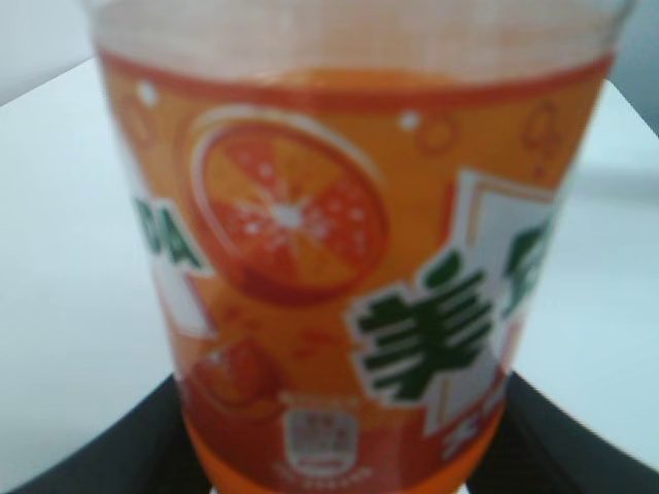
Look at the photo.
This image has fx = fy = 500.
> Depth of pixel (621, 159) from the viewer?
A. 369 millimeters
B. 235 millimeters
A. 369 millimeters
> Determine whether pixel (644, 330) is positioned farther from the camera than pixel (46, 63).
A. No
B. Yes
A. No
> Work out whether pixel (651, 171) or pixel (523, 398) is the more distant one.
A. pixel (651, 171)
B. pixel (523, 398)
A. pixel (651, 171)
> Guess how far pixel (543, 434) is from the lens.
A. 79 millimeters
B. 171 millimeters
A. 79 millimeters
